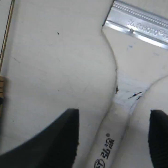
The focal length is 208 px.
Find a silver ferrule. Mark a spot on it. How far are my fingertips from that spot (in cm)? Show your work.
Where the fingertips would meet: pixel (114, 124), depth: about 12.1 cm
Silver ferrule: pixel (155, 35), depth: about 20.1 cm
Ahead = object depth - fingertip depth = 20.1 - 12.1 = 8.0 cm
Right of the fingertips: about 4.0 cm
Down from the fingertips: about -6.9 cm
Total distance = sqrt(ahead^2 + right^2 + down^2) = sqrt(8.0^2 + 4.0^2 + (-6.9)^2) = 11.3 cm
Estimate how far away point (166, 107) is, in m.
0.197
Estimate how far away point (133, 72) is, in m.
0.200
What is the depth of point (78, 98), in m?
0.201
